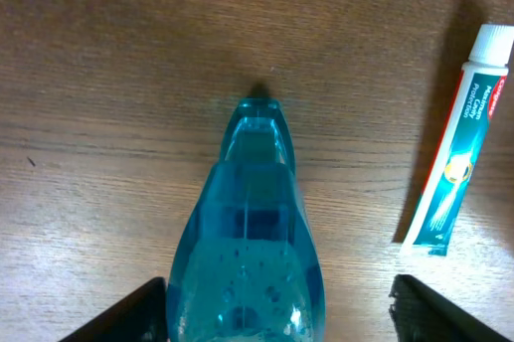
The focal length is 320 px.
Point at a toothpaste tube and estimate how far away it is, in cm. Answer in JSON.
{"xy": [484, 70], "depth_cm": 16.2}
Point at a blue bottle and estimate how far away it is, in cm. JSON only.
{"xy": [248, 311], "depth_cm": 7.4}
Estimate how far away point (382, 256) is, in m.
0.23
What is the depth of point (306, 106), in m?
0.18
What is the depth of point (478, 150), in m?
0.18
